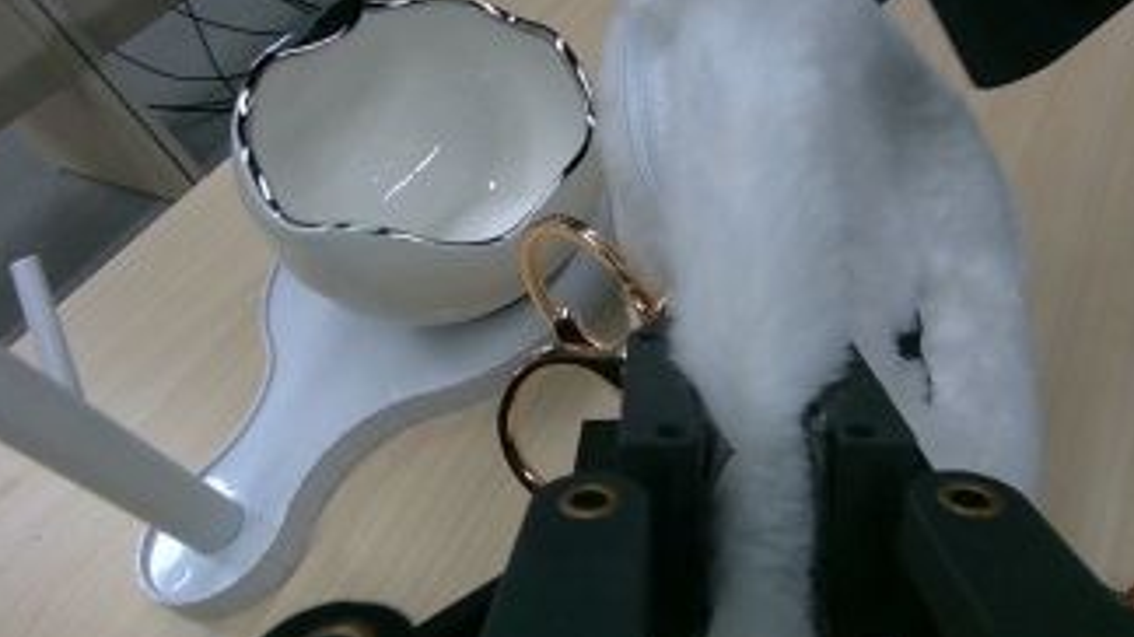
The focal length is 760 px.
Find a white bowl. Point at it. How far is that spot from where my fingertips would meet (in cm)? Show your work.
Where the fingertips would meet: at (736, 376), depth ~ 11.4 cm
White bowl: at (418, 120), depth ~ 27.4 cm
Forward = object depth - fingertip depth = 27.4 - 11.4 = 16.0 cm
Right of the fingertips ~ -10.1 cm
Down from the fingertips ~ -8.2 cm
Total distance = sqrt(forward**2 + right**2 + down**2) = sqrt(16.0**2 + (-10.1)**2 + (-8.2)**2) = 20.6 cm
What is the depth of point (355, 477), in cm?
28.8
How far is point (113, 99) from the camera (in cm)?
138.5
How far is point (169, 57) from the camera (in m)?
1.806
